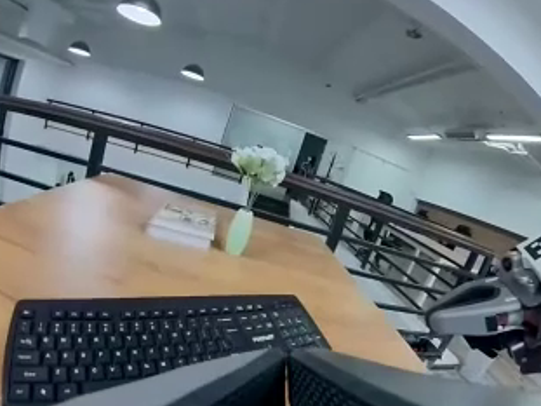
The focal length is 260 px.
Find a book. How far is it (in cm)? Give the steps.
Pixel: (176, 225)
Edges: (152, 217), (213, 233)
Size in pixels = √((213 - 152)² + (233 - 217)²) = 63 px
True size ≈ 16.9 cm
Distance from the camera = focal length · true size / size in pixels = 260 · 16.9 / 63 = 69.7 cm
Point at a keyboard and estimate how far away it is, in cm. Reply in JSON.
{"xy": [68, 349], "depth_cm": 22.5}
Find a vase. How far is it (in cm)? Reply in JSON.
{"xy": [239, 234], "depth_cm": 69.0}
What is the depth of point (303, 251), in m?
0.963
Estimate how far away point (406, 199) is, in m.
7.084
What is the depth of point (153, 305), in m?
0.337
